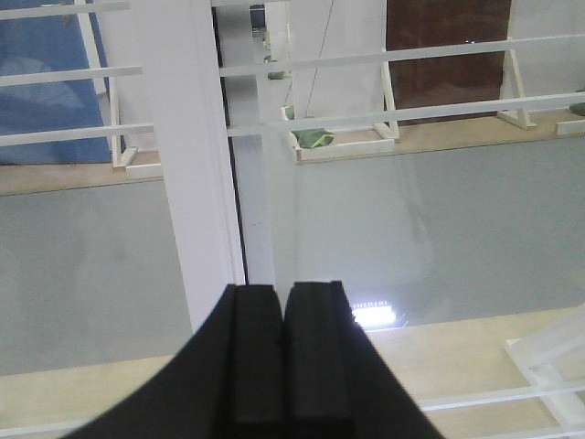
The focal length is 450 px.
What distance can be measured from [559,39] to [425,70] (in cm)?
14.5

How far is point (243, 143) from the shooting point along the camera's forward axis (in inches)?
19.58

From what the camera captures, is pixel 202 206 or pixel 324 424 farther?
pixel 202 206

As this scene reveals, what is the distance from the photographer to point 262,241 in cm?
55.5

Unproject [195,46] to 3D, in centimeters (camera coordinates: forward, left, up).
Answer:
(45.4, 8.6, 15.0)

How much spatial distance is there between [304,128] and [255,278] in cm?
20.0

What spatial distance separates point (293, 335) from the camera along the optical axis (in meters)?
0.092

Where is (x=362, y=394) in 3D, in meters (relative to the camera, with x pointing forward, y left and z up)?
(0.077, -0.013, -0.033)

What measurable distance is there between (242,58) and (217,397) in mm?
429

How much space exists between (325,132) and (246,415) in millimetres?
484

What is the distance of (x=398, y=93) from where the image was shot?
502mm

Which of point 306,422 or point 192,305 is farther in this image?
point 192,305

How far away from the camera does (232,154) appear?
19.87 inches

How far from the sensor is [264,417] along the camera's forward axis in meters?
0.074

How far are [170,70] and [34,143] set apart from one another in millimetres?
194

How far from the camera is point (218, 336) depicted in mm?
92

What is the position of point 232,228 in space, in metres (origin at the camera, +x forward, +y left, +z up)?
(0.536, 0.058, -0.036)

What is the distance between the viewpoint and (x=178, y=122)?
0.484 meters

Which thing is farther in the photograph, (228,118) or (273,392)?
(228,118)

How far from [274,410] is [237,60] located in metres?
0.429

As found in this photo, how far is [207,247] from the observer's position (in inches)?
21.81
